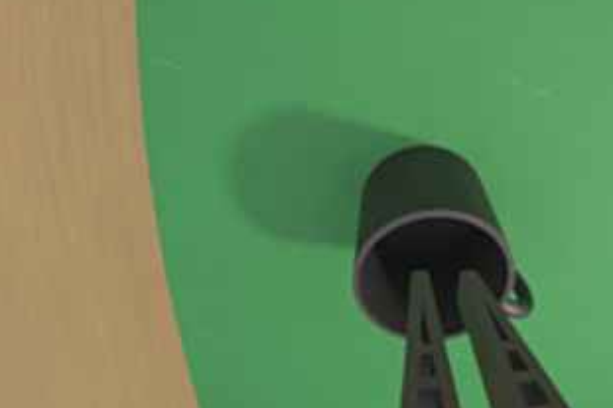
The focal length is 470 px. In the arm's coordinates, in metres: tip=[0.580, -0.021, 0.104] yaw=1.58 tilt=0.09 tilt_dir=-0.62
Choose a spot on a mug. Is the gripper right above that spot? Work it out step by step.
Mug: pixel (430, 241)
Going straight down, the gripper lands at: (410, 102)
Offset right in the picture ≈ 0.017 m
Offset up in the picture ≈ -0.089 m
Picture right, in the arm's axes = (cos(yaw), sin(yaw)) = (cos(1.58), sin(1.58)) = (-0.009, 1.000)
Picture up, in the arm's axes = (-sin(yaw), cos(yaw)) = (-1.000, -0.009)
Move = offset right · picture right + offset up · picture up = 0.017 · (-0.009, 1.000) + (-0.089) · (-1.000, -0.009) = (0.089, 0.018) m
Goal = tip + move = (0.580, -0.021) + (0.089, 0.018) = (0.669, -0.003) m
Length of the move = √(0.089² + 0.018²) = 0.091 m
Lined up (within 0.02 m)? 0.091 ≥ 0.02, so no
